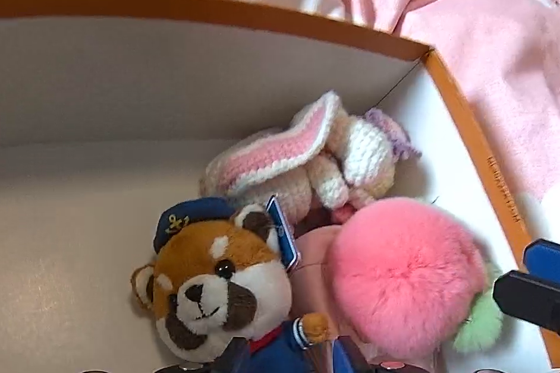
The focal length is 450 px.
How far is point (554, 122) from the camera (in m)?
0.28
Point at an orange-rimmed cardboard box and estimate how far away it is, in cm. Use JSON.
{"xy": [175, 6], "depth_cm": 17.0}
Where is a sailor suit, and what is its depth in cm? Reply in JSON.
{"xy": [280, 367], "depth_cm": 19.5}
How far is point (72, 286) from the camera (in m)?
0.21
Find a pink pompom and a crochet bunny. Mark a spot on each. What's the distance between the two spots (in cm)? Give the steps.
Pink pompom: pixel (407, 280), depth ≈ 20.2 cm
Crochet bunny: pixel (294, 155), depth ≈ 22.1 cm
Gap across the image ≈ 8.1 cm
Depth gap = 22.1 - 20.2 = 1.9 cm
Straight-line distance = √(gap across the image² + depth gap²) = √(8.1² + 1.9²) = 8.3 cm
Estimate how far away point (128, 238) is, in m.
0.23
